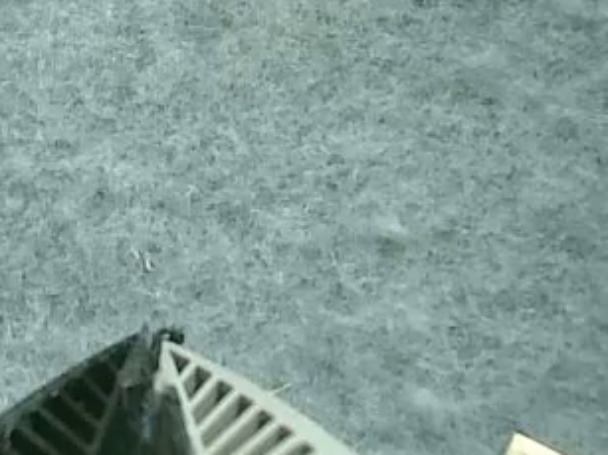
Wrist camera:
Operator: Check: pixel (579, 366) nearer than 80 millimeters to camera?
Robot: no
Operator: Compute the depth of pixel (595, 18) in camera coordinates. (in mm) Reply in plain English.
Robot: The camera is 180 millimeters from pixel (595, 18).
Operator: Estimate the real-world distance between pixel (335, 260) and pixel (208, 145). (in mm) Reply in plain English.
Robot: About 34 millimeters apart.
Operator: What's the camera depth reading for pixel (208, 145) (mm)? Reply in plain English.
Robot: About 174 millimeters.
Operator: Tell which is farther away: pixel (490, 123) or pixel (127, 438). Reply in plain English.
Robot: Pixel (490, 123).
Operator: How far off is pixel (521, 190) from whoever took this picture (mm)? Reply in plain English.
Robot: Its depth is about 168 millimeters.
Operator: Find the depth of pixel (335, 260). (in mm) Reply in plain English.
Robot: Approximately 165 millimeters.
